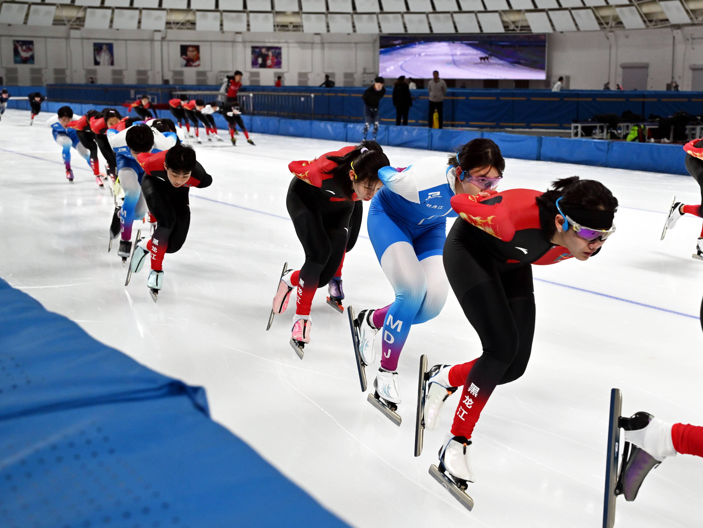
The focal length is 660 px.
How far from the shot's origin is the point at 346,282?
4.84m

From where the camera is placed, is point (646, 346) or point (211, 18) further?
point (211, 18)

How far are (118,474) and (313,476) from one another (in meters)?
1.12

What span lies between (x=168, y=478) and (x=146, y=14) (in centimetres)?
3073

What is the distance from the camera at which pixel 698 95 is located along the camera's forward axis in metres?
16.7

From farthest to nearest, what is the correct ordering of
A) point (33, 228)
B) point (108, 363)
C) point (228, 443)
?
point (33, 228) → point (108, 363) → point (228, 443)

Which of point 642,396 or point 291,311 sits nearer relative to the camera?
point 642,396

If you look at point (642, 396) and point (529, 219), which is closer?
point (529, 219)

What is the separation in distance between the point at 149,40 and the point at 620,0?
778 inches

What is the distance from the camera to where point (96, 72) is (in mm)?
29783

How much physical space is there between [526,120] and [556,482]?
55.5 ft

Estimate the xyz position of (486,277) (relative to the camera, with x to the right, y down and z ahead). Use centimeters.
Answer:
(46, 5, 226)

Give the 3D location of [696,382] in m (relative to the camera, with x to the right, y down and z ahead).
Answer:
(1.63, 0.56, 3.12)

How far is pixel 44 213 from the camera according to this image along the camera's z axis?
7.02 meters

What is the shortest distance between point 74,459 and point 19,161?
11.3 m

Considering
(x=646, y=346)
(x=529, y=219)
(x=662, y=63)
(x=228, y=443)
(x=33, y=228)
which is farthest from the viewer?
(x=662, y=63)

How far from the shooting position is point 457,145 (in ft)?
43.7

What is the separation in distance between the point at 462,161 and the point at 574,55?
2626cm

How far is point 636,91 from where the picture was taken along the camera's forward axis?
57.3ft

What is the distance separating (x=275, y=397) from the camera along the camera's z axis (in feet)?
9.70

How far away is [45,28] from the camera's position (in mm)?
28840

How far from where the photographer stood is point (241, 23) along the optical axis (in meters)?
29.0

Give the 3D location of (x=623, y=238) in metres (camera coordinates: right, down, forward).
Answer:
(2.56, -0.24, 6.21)
